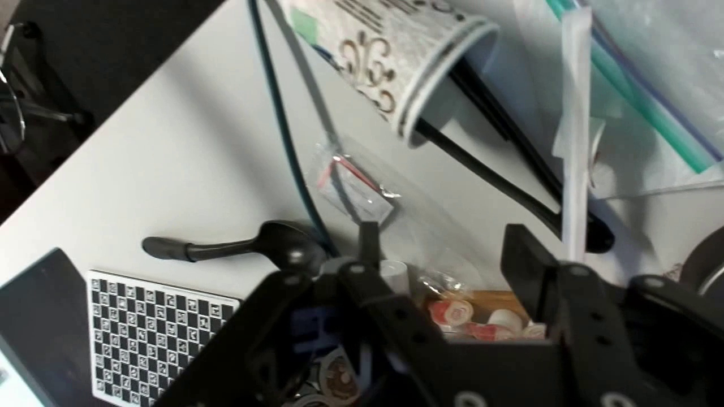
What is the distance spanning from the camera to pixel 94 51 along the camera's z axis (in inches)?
69.32

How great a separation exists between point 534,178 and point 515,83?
71 mm

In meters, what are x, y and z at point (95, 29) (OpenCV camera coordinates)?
(-1.108, -0.728, 1.711)

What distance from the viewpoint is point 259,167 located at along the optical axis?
1.378ft

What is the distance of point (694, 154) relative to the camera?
24.5 cm

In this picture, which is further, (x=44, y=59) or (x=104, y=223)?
(x=44, y=59)

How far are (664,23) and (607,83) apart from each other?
42 millimetres

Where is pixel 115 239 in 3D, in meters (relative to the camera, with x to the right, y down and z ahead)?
(-0.349, 0.047, 0.580)

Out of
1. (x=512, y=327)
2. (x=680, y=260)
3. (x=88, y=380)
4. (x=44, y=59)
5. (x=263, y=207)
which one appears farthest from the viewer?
(x=44, y=59)

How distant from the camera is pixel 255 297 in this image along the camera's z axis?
114mm

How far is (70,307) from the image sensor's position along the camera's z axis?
2.263ft

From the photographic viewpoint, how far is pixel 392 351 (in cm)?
8.4

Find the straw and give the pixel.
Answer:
(576, 113)

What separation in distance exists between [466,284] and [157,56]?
5.512 ft

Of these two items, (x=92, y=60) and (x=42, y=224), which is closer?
(x=42, y=224)

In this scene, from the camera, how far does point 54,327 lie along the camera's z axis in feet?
2.452

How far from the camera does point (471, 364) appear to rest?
0.088m

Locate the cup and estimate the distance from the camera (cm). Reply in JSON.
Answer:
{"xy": [390, 63], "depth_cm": 23.3}

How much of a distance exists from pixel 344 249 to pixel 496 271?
144mm
